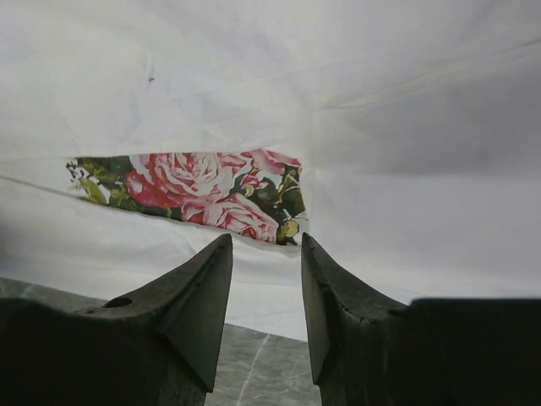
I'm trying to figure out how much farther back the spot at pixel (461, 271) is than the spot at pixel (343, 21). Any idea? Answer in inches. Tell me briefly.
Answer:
1.8 inches behind.
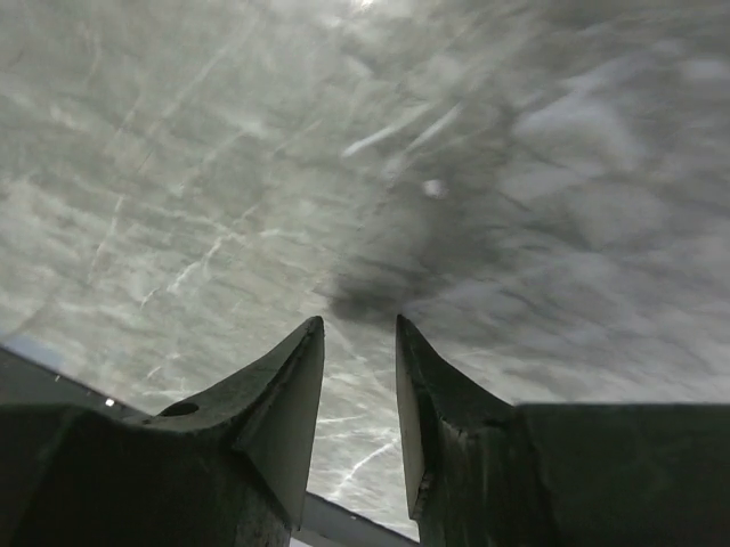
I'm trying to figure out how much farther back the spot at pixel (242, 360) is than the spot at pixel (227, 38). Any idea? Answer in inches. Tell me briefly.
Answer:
4.0 inches behind.
